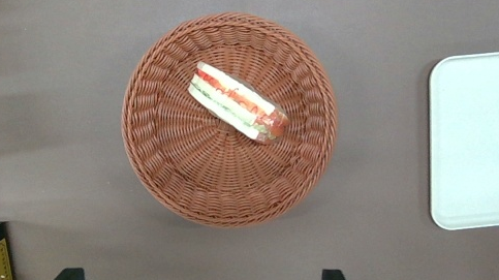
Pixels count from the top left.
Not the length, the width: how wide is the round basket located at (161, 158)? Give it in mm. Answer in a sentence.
The real width of the round basket located at (161, 158) is roughly 293 millimetres.
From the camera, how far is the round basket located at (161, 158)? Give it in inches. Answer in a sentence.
Seen from the camera, the round basket located at (161, 158) lies at a depth of 23.4 inches.
